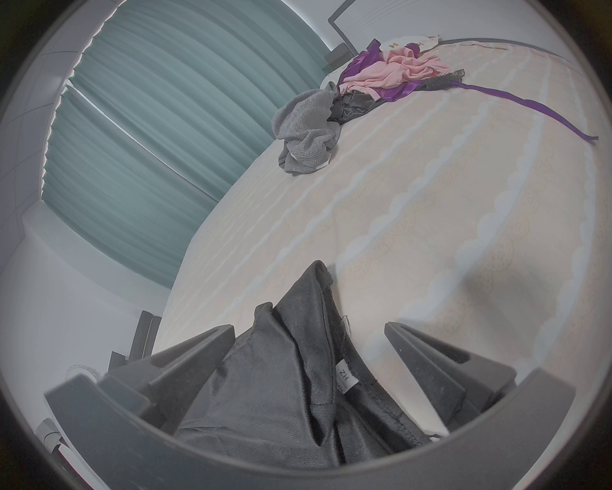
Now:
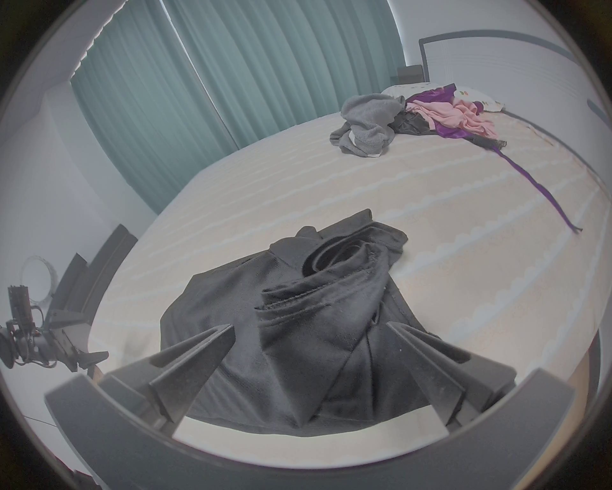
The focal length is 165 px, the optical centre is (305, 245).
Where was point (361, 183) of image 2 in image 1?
[314, 211]
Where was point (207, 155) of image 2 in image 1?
[193, 219]
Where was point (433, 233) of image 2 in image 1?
[418, 261]
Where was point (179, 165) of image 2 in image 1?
[172, 238]
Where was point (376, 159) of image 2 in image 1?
[326, 169]
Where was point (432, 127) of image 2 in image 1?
[376, 97]
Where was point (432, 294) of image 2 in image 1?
hidden
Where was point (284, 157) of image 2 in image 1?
[246, 203]
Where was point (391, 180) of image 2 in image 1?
[346, 191]
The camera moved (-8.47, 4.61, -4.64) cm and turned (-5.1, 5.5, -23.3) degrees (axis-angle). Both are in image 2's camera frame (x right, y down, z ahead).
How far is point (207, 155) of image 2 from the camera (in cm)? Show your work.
In image 1: (193, 219)
Lens distortion: too large to triangulate
Depth ≈ 141.3 cm
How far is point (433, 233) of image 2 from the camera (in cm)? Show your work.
In image 1: (418, 261)
Lens distortion: too large to triangulate
Depth ≈ 16.2 cm
